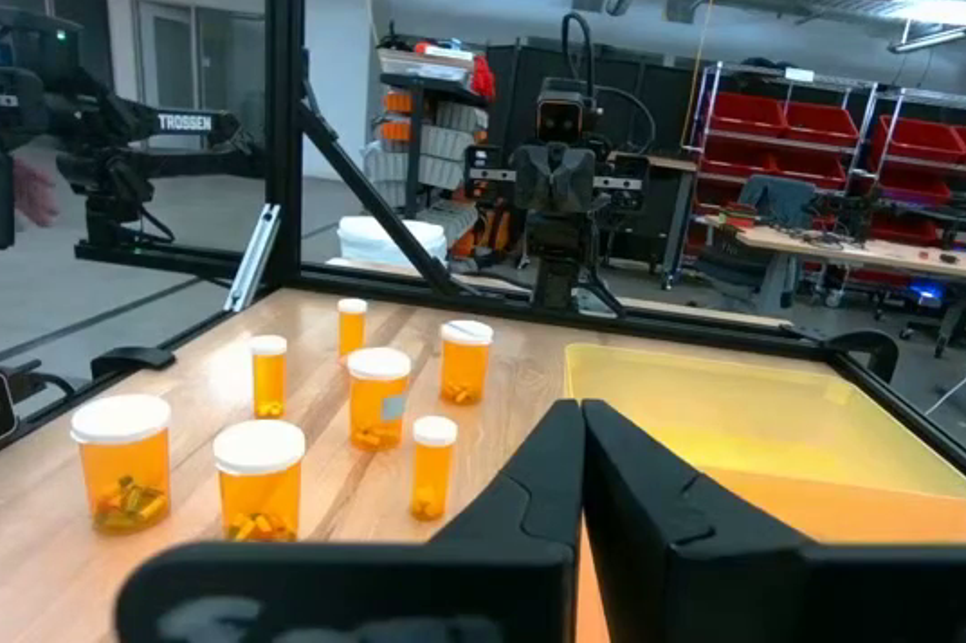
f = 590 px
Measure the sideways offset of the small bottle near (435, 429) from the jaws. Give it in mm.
left: 63 millimeters
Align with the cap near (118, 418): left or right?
left
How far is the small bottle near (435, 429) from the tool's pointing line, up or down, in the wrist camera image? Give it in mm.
down: 131 millimeters
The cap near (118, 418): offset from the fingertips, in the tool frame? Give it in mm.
left: 230 millimeters, down: 104 millimeters, forward: 180 millimeters
